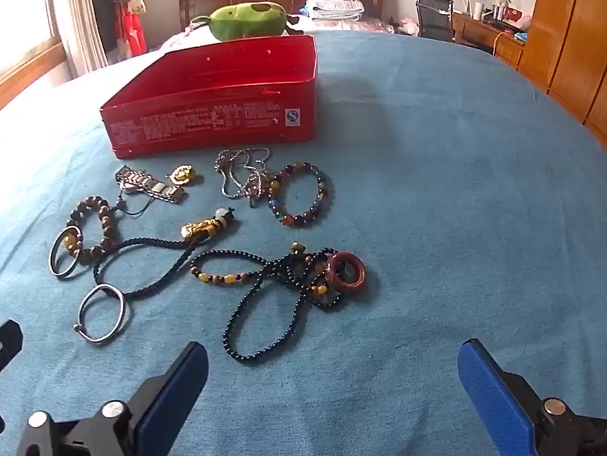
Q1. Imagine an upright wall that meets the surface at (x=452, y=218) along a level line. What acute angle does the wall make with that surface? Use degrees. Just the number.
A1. 90

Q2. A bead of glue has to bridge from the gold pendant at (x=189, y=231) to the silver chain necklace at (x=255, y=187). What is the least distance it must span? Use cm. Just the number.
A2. 2.0

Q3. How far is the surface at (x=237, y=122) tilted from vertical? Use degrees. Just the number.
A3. 2

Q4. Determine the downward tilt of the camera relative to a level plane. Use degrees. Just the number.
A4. 48

